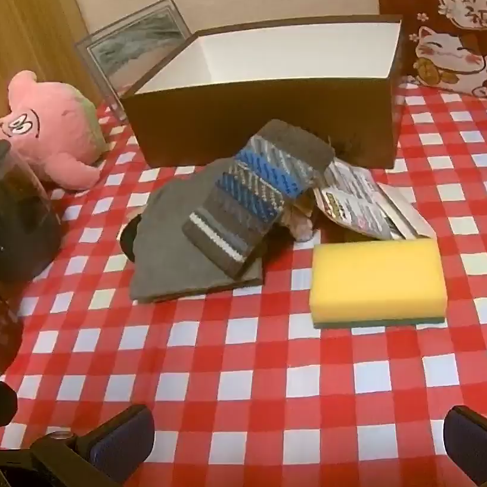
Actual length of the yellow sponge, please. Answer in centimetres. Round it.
11 cm.

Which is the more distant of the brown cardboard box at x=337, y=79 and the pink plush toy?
The more distant is the pink plush toy.

